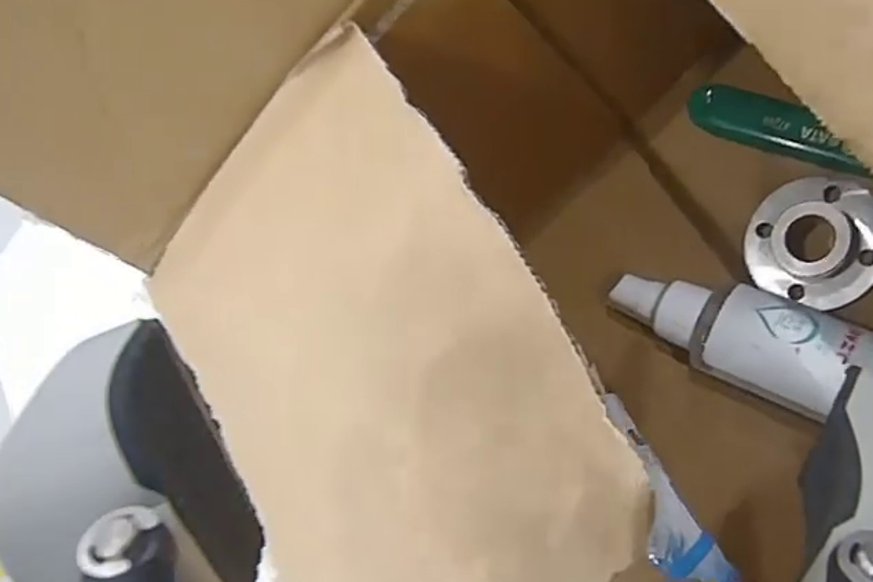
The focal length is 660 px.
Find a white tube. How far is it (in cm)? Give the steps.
Location: (760, 332)
Edges: (765, 400), (801, 305)
Size in the image = √((801 − 765)² + (400 − 305)²) = 102 px
Actual size ≈ 4.0 cm
Distance = focal length × actual size / size in the image = 660 × 4.0 / 102 = 25.9 cm
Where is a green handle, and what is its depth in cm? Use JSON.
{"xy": [782, 128], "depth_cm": 27.8}
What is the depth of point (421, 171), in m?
0.169
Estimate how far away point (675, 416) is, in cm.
29.6
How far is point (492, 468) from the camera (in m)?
0.155
